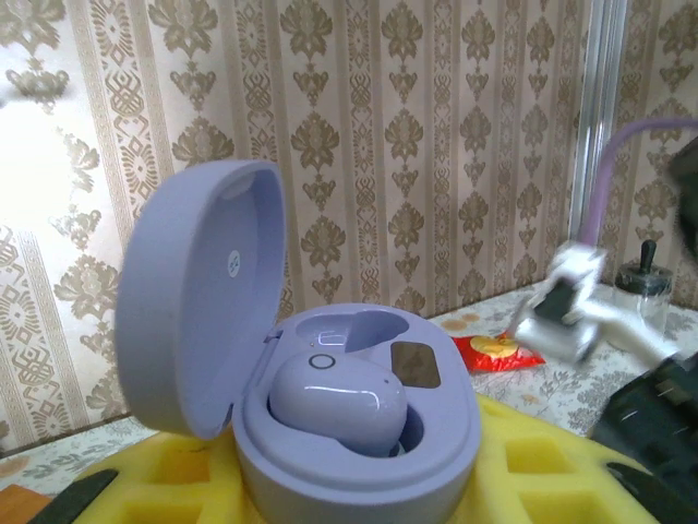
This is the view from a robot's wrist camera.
Prompt: Range to the spot at (262, 66)?
Response: 19.5 inches

Prompt: Is it the spot at (206, 452) or the spot at (289, 235) that's farther from the camera?
Response: the spot at (289, 235)

Prompt: Looking at this photo, is the spot at (74, 439) or the spot at (625, 280) farther from where the picture was taken?
Response: the spot at (625, 280)

Prompt: Give me the depth of the spot at (446, 100).
Response: 25.1 inches

Prompt: How distant is the spot at (206, 452) from the spot at (446, 100)?
Response: 25.8 inches

Prompt: What's the distance to the spot at (251, 66) from the camera position?
Response: 19.3 inches

Prompt: How far from the spot at (625, 280) is the spot at (262, 66)?
Response: 20.9 inches

